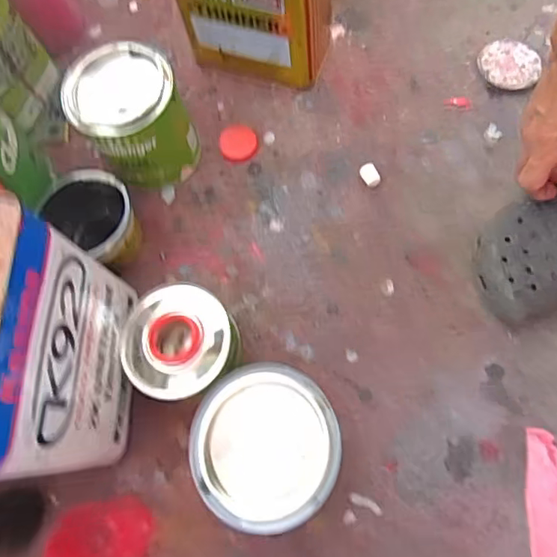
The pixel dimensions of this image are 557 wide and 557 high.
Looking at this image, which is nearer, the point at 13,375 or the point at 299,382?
the point at 13,375

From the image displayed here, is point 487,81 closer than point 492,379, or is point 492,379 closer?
point 492,379

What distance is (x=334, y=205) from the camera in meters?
0.593

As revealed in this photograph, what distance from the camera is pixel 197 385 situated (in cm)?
49.1

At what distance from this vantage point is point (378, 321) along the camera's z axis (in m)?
0.553

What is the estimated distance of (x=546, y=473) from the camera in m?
0.487

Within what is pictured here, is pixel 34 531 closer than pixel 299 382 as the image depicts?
No

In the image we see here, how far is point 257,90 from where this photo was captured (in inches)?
25.56

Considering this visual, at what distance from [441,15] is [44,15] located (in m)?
0.521

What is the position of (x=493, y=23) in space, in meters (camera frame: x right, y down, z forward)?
(0.291, -0.344, 0.642)

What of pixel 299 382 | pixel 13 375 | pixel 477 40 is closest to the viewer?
pixel 13 375

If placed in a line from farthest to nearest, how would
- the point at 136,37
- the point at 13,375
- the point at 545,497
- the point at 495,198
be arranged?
1. the point at 136,37
2. the point at 495,198
3. the point at 545,497
4. the point at 13,375

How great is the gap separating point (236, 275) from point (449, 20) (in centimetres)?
44.5

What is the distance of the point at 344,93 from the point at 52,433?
0.480m

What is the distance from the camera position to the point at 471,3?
0.654m

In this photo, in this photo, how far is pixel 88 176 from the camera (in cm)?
54.3

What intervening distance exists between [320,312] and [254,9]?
32.9cm

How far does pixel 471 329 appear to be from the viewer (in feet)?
1.776

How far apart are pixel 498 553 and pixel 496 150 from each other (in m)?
0.409

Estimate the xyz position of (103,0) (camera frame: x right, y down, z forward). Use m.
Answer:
(-0.241, -0.387, 0.693)

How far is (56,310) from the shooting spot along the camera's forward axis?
400mm

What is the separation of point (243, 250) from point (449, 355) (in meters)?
0.244

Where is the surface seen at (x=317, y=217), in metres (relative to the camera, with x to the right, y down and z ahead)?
(0.046, -0.073, 0.591)
